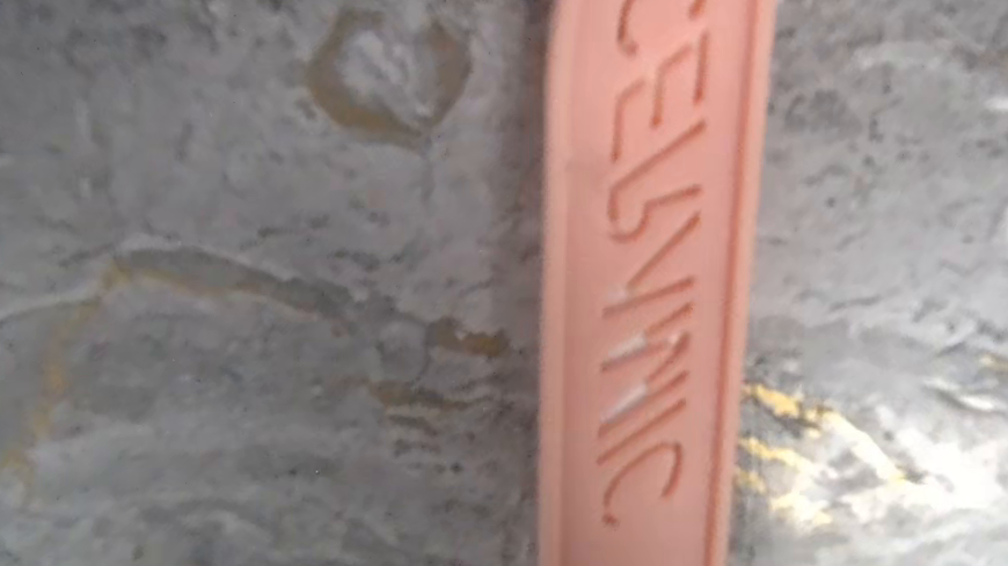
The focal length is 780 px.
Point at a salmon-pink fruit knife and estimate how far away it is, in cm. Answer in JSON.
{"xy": [663, 19], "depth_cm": 6.2}
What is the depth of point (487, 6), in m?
0.06
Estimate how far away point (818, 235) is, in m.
0.07
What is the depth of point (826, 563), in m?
0.08
